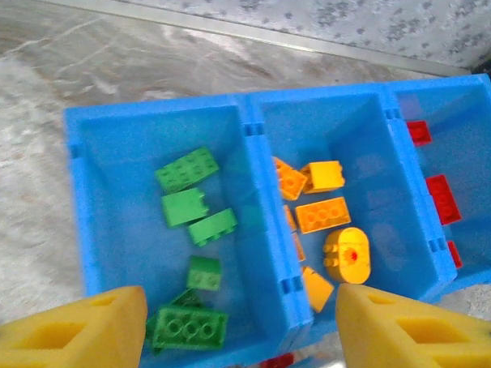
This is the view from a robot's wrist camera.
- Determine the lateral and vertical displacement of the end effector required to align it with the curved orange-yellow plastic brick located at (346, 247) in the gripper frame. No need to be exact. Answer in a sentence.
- It's 12 cm right and 15 cm down in the gripper's frame.
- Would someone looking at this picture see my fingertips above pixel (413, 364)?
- Yes.
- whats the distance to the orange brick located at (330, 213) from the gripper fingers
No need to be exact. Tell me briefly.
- Something like 30 cm.
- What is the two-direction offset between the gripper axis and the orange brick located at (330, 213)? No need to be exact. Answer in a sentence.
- To line the gripper up with the orange brick located at (330, 213) in its own frame, it should move 11 cm right and 12 cm down.
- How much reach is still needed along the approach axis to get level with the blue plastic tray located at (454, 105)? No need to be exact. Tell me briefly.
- Approx. 34 cm.
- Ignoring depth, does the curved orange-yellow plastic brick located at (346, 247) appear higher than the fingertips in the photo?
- Yes.
